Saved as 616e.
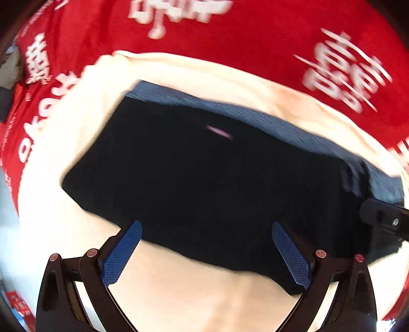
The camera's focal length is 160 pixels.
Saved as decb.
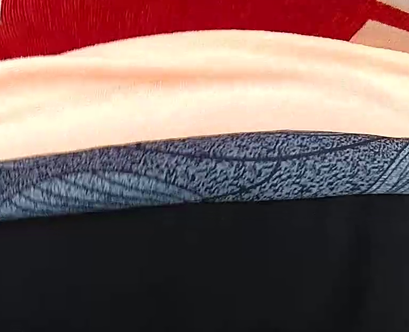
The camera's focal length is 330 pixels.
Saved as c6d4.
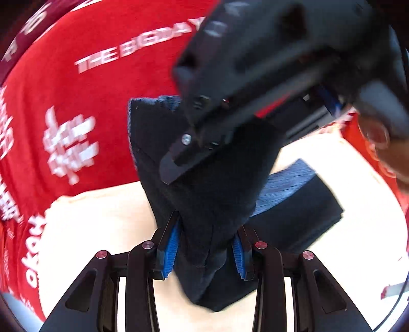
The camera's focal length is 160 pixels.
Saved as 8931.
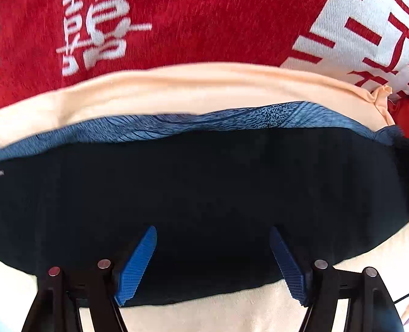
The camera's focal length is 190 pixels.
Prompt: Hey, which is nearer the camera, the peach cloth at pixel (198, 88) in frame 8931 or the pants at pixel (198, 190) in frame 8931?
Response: pants

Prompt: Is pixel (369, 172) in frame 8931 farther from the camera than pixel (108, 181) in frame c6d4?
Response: no

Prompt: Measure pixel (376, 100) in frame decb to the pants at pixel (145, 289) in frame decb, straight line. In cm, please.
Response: 18.2

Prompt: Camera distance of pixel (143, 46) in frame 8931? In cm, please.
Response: 17.6

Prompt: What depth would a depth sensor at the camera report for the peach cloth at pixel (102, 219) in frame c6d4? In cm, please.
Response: 32.8

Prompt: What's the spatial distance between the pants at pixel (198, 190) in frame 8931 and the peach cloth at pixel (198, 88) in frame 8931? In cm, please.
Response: 13.1

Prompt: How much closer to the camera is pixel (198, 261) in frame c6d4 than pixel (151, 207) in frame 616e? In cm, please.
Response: 7.2

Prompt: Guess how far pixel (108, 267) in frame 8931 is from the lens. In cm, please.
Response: 6.8

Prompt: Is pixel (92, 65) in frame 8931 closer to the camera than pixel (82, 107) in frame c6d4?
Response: yes

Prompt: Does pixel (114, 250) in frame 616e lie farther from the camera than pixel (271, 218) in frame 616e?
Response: no

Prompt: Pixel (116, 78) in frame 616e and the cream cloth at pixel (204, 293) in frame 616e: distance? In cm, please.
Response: 42.6

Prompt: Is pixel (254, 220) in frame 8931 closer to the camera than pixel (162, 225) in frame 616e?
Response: yes

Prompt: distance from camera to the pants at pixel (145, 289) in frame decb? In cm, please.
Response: 11.6

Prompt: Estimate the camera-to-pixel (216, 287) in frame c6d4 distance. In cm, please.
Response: 20.8

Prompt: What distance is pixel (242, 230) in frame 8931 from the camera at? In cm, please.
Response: 15.4

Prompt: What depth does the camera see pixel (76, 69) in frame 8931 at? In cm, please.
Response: 17.3

